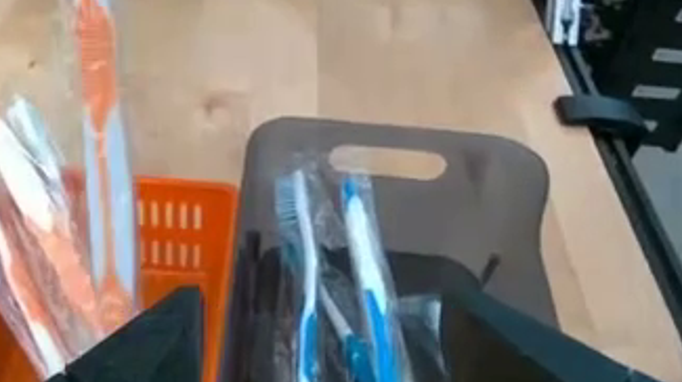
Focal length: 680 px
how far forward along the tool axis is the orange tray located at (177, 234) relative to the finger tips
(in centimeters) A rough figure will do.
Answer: 21 cm from the fingertips.
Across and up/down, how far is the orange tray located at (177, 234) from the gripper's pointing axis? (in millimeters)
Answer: You'd move 49 mm to the left and 80 mm down.
